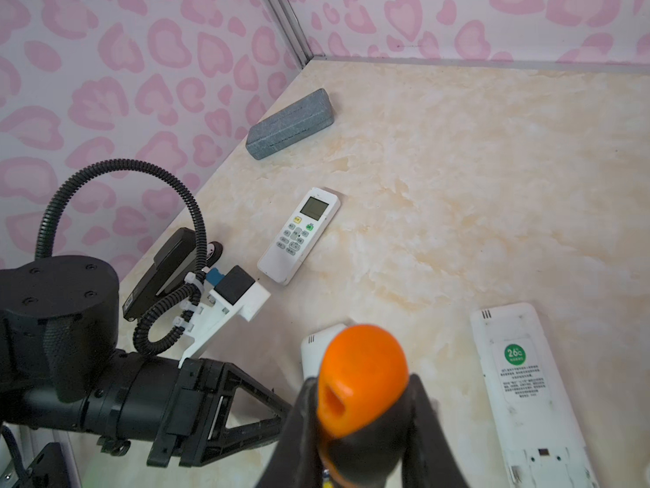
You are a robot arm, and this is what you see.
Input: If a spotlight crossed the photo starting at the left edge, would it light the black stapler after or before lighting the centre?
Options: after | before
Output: before
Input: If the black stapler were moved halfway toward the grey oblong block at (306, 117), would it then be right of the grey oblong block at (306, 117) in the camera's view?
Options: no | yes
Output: no
